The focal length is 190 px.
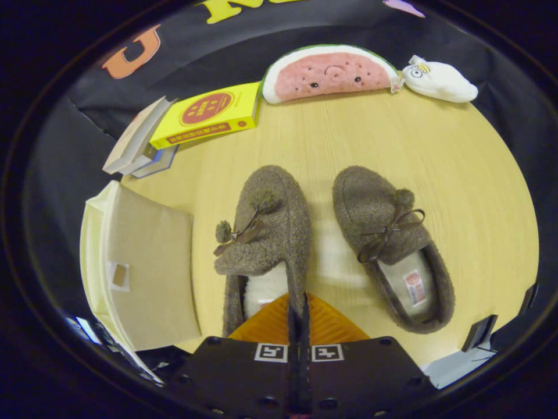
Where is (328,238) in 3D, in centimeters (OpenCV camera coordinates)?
(6.3, 4.4, 23.3)

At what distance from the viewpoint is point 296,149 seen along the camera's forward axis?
30.5cm

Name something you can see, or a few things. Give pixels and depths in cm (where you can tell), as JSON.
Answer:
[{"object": "storage box", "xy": [143, 262]}, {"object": "wooden table", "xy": [451, 174], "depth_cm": 19.9}]

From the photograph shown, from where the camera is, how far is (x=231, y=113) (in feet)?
1.10

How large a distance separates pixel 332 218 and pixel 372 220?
3.58 inches

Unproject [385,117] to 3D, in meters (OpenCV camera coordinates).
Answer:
(0.197, -0.207, 0.275)

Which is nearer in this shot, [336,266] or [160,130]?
[336,266]

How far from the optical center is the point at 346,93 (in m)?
0.33

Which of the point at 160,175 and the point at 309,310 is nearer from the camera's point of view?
the point at 309,310

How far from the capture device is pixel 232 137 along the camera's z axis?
36.8 cm

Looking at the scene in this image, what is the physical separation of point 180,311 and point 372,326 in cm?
28.7

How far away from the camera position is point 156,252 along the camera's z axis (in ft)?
0.75

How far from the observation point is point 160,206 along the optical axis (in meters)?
0.25

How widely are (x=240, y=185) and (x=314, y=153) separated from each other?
0.446 ft

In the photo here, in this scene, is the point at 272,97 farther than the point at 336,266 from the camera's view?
Yes

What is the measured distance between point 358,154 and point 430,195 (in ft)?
0.45

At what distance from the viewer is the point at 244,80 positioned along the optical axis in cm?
52.6

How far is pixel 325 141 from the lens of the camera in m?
0.29
